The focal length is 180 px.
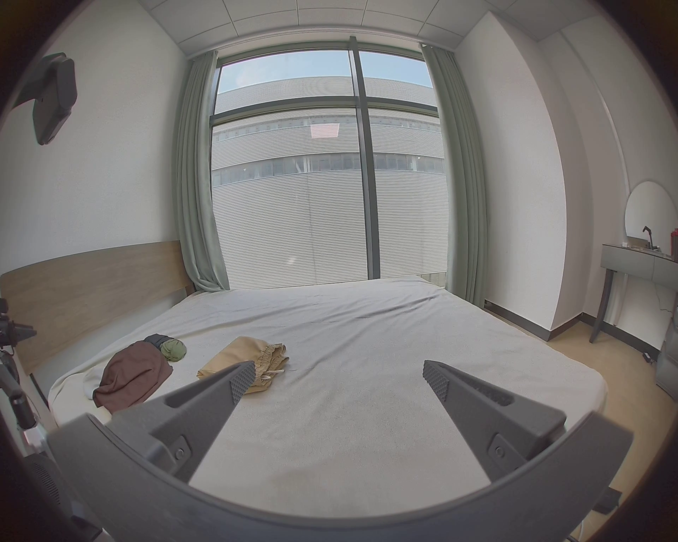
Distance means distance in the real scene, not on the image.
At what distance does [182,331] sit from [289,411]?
0.744m

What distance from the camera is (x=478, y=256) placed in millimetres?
1425

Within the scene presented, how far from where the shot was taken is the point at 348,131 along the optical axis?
1401 millimetres

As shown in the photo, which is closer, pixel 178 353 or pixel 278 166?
pixel 178 353

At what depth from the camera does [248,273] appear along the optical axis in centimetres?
153.0

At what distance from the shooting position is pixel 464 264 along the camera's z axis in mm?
1441

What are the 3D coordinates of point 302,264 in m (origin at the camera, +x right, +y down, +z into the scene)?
(-0.310, -0.060, 1.581)

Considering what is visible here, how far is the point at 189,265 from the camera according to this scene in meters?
1.251

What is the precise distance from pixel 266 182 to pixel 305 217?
1.518ft

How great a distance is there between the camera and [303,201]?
1.487m

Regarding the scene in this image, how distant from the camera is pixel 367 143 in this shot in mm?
1320

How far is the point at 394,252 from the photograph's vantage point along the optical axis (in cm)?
154.0

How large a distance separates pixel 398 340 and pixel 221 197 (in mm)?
1721

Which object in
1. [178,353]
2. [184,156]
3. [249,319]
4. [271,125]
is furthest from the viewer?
[271,125]

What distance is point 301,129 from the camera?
1359mm

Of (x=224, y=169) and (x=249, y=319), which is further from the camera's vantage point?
(x=224, y=169)

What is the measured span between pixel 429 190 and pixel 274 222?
140.1cm

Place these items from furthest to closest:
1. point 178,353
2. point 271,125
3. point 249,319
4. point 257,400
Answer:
1. point 271,125
2. point 249,319
3. point 178,353
4. point 257,400

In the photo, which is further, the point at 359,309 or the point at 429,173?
the point at 429,173

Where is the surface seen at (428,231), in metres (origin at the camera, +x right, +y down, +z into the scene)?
(0.803, -0.354, 1.514)

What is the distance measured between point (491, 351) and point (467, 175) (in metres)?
1.533

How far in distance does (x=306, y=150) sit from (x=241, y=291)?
1.316m

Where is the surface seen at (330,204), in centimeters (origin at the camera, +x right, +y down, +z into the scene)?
(-6.5, -57.4, 151.8)
